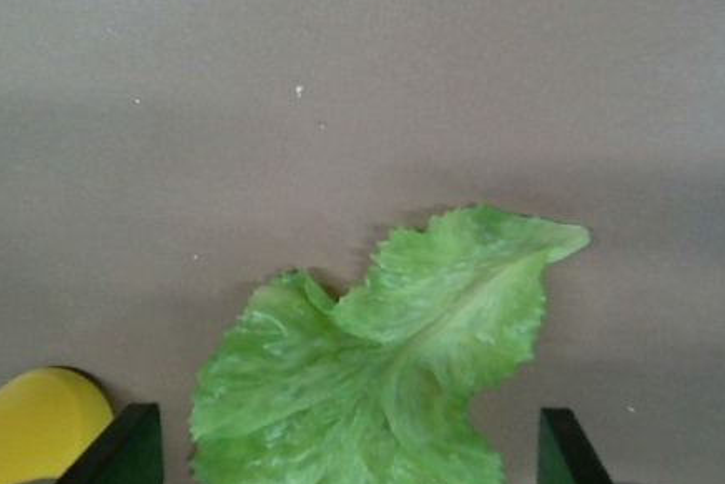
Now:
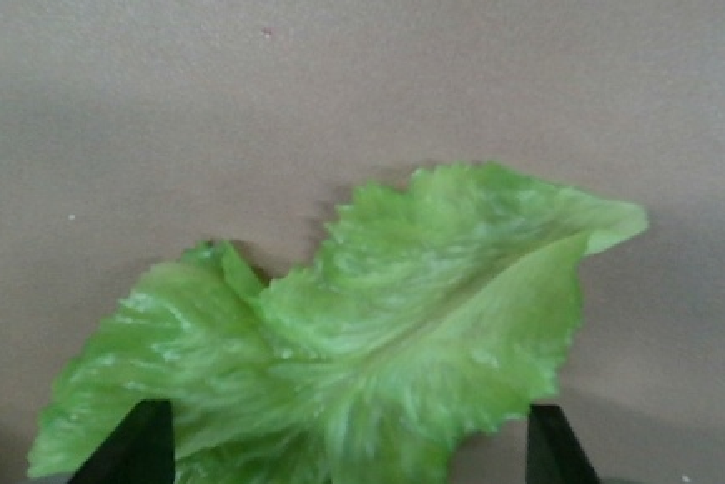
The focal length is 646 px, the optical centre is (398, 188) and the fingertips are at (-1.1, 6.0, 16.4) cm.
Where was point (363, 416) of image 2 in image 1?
[407, 381]
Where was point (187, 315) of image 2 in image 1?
[286, 325]
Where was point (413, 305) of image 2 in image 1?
[434, 305]
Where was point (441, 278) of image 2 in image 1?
[452, 285]
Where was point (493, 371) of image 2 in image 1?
[491, 346]
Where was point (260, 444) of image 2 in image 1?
[337, 405]
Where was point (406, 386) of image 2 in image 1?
[434, 360]
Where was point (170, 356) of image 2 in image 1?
[276, 353]
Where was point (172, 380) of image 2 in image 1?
[279, 368]
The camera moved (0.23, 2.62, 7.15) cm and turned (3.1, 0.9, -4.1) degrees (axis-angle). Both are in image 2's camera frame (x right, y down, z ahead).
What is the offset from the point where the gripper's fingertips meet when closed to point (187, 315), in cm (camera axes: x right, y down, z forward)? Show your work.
Same point in image 1: (286, 325)
Lens distortion: small
With the camera's turn undone = (286, 325) rotated by (-3.1, -0.9, 4.1) degrees = (263, 354)
Disparity in x = 263 − 187 = 76 px
Pixels from centre = 263 − 398 = -135 px
Depth = (focal length × move right − pixels from centre × move ahead) ÷ disparity = (646 × 0.23 − (-135) × 7.15) ÷ 76 = (148.58 − (-965.25)) ÷ 76 = 1113.83 ÷ 76 = 14.7 cm
Right of the camera = (x − centre x) × depth ÷ focal length = (187 − 398) × 14.7 ÷ 646 = -4.8 cm
Down from the camera = (y − centre y) × depth ÷ focal length = (315 − 188) × 14.7 ÷ 646 = 2.9 cm
From the fingertips = (right, down, depth) − fingertips = (-4.8, 2.9, 14.7) − (-1.1, 6.0, 16.4) = (-3.7, -3.1, -1.7) cm
Between the fingers? no
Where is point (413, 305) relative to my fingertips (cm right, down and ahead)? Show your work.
Same point in image 1: (434, 305)
Lens distortion: small
With the camera's turn undone = (434, 305) rotated by (-3.1, -0.9, 4.1) degrees = (414, 343)
Disparity in y = 343 − 305 = 38 px
Pixels from centre = 343 − 188 = 155 px
Depth = (focal length × move down − pixels from centre × move ahead) ÷ disparity = (646 × 2.62 − 155 × 7.15) ÷ 38 = (1692.52 − 1108.25) ÷ 38 = 584.27 ÷ 38 = 15.4 cm
Right of the camera = (x − centre x) × depth ÷ focal length = (413 − 398) × 15.4 ÷ 646 = 0.4 cm
Down from the camera = (y − centre y) × depth ÷ focal length = (305 − 188) × 15.4 ÷ 646 = 2.8 cm
From the fingertips = (right, down, depth) − fingertips = (0.4, 2.8, 15.4) − (-1.1, 6.0, 16.4) = (1.5, -3.2, -1.0) cm
Between the fingers? no
